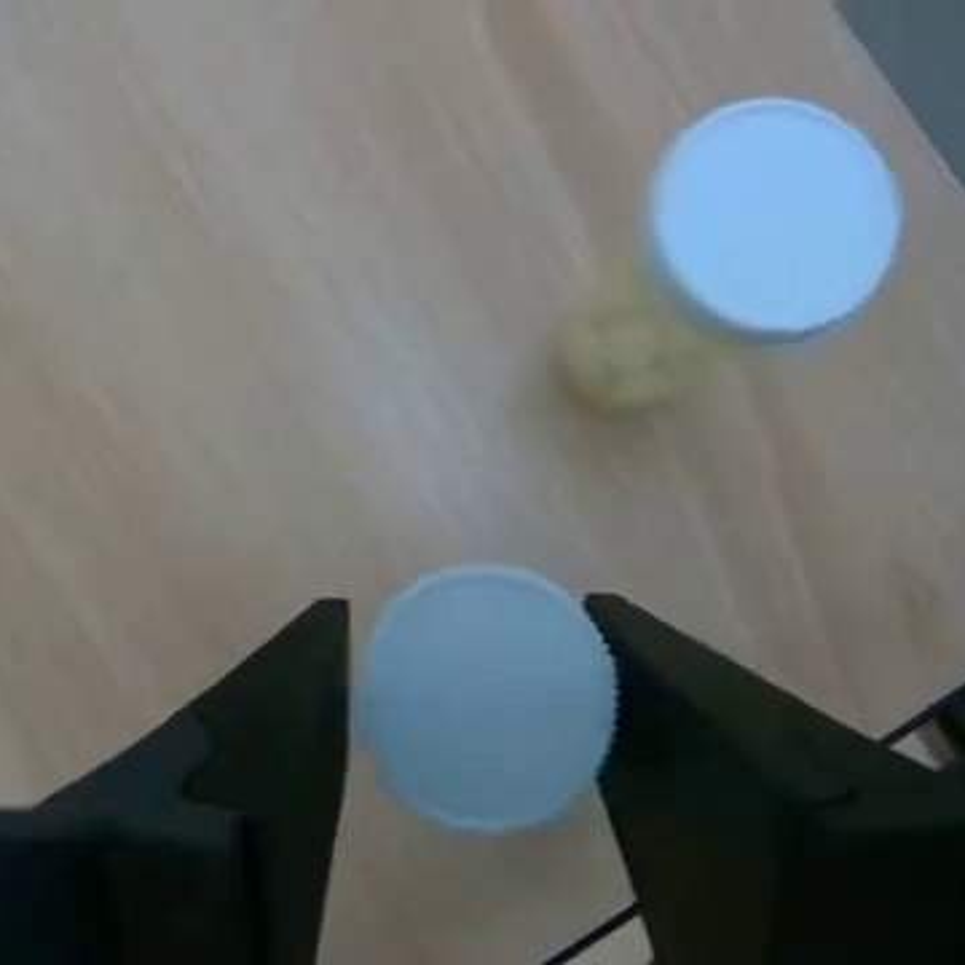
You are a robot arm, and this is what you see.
fingertips to the yellowish bottle at <773, 221> = right 3.0cm, up 5.0cm, back 0.2cm
depth reading for the pale cap at <475, 700> = 7.6cm
